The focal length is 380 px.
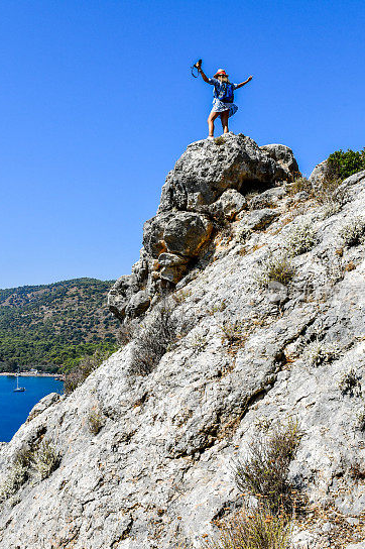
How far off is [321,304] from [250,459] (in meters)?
2.73

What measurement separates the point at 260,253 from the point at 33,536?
7118mm

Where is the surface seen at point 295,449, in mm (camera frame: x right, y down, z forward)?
(1359, 2117, 4571)

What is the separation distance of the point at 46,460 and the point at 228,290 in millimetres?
5739

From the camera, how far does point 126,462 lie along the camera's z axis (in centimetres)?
632

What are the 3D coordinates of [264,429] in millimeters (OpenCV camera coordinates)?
(1111, 2119, 5154)

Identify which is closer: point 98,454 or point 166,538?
point 166,538

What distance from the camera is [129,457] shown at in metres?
6.35

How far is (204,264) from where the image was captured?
1016 cm

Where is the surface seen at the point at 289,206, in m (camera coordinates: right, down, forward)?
(2.60, -1.64, 9.51)

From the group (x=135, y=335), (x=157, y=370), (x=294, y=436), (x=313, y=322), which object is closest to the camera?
(x=294, y=436)

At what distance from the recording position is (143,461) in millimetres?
6059

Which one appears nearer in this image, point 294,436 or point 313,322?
point 294,436

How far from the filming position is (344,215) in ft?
24.4

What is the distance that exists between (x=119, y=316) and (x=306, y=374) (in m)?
8.63

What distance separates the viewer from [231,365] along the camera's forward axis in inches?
251

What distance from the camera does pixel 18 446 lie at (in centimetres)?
1016

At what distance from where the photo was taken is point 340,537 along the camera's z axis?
3.58 m

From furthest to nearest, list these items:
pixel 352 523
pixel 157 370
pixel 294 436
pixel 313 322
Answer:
pixel 157 370, pixel 313 322, pixel 294 436, pixel 352 523

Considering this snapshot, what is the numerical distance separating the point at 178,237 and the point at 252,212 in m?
2.03

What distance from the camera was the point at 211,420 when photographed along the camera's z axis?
5835mm

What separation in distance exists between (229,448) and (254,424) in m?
0.50
